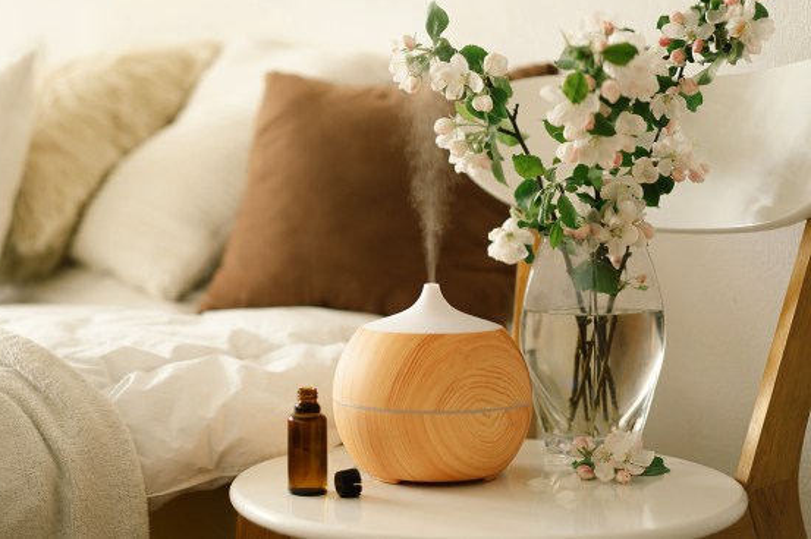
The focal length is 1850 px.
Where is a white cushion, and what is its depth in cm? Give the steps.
Position in the image: (198, 169)
Opposite edges: (107, 268), (310, 46)
Apparent span = sqrt((310 - 107)^2 + (268 - 46)^2) = 301 px
Actual span: about 39.5 cm
Distance from the camera = focal length * actual span / apparent span = 1850 * 39.5 / 301 = 242.8 cm
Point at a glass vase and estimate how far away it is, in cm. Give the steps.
Position in the image: (591, 340)
Opposite edges: (565, 457), (594, 246)
Apparent span = sqrt((594 - 565)^2 + (457 - 246)^2) = 213 px
Actual span: about 19.7 cm
Distance from the camera = focal length * actual span / apparent span = 1850 * 19.7 / 213 = 171.1 cm
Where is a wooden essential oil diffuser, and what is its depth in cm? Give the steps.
Position in the image: (431, 396)
Opposite edges: (333, 390), (530, 400)
Apparent span = sqrt((530 - 333)^2 + (400 - 390)^2) = 197 px
Actual span: about 17.7 cm
Distance from the camera = focal length * actual span / apparent span = 1850 * 17.7 / 197 = 166.2 cm
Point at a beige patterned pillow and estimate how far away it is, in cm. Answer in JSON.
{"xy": [91, 142], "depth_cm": 253.2}
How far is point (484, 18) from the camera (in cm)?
234.5
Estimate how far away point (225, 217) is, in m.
2.389
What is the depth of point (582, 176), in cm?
166.2
